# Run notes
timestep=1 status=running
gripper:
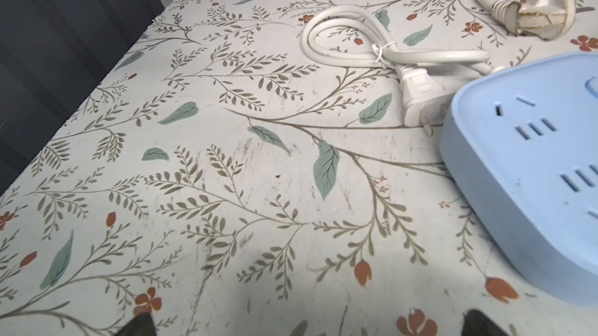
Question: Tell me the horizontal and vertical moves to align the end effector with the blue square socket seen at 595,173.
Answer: 10.9 cm right, 3.0 cm up

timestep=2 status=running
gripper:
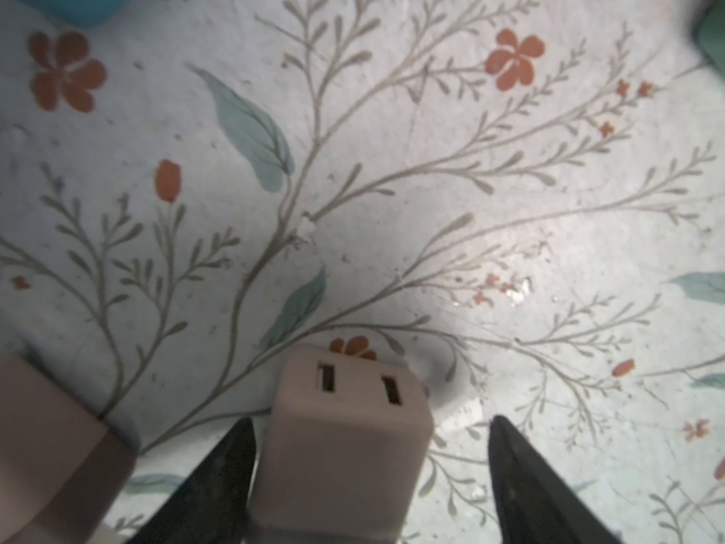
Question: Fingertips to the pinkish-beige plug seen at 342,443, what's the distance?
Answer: 1.7 cm

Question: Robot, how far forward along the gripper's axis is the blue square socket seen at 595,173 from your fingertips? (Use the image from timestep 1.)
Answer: 3.7 cm

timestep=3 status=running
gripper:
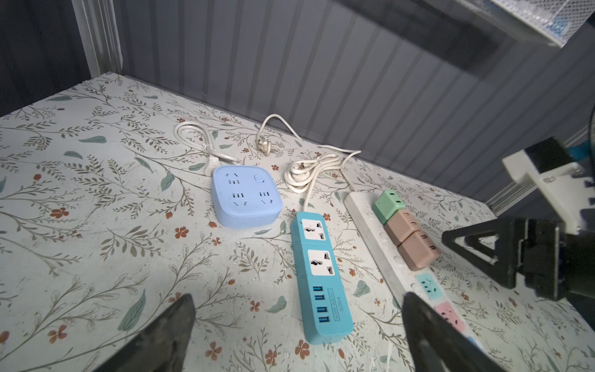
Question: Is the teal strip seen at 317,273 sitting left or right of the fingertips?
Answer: Right

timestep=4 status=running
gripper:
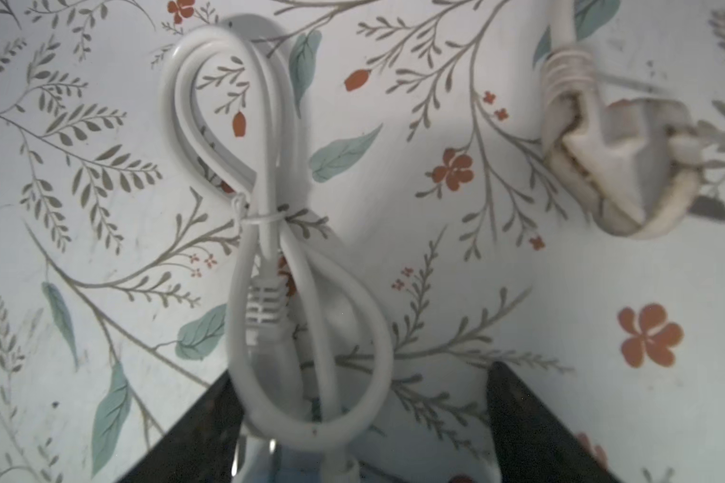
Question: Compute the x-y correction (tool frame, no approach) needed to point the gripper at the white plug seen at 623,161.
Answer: 6.1 cm right, 6.1 cm up

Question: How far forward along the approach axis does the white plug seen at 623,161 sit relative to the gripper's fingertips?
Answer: 0.9 cm

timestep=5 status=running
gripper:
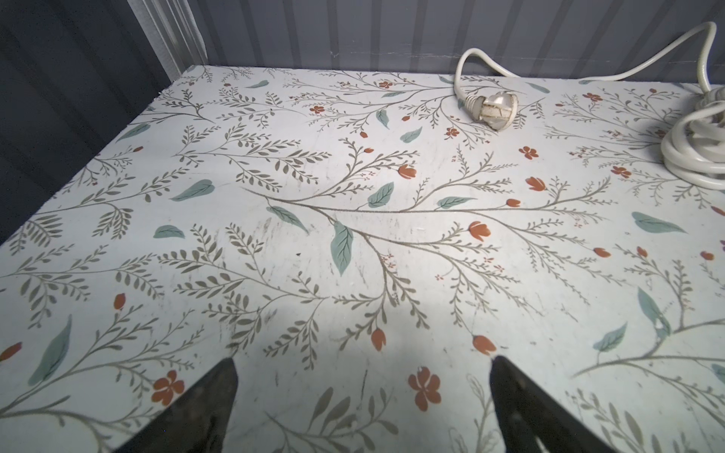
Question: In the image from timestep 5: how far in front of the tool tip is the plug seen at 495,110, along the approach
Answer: 19.2 cm

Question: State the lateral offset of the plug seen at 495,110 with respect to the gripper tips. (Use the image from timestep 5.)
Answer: 12.5 cm right

